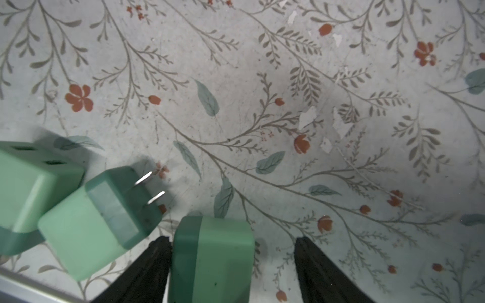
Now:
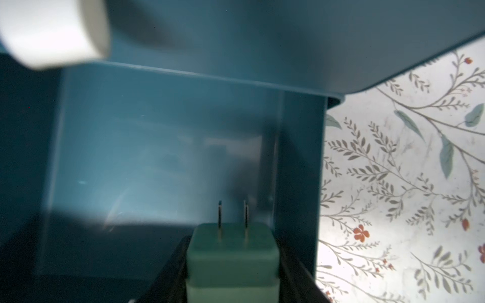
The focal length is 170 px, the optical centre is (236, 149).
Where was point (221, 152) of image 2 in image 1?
out of view
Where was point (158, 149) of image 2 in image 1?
out of view
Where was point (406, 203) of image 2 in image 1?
out of view
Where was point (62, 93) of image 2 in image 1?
out of view
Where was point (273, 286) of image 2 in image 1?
moved
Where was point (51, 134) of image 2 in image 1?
out of view
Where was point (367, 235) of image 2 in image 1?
out of view
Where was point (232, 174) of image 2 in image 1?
out of view
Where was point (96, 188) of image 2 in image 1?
out of view
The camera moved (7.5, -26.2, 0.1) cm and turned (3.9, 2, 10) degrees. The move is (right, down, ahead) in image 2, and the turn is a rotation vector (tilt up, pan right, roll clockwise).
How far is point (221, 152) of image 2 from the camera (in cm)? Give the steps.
In image 1: out of view, so can't triangulate
Depth by eye ~ 14.3 cm
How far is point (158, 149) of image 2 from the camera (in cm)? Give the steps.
In image 1: out of view, so can't triangulate
Depth by eye ~ 13.8 cm
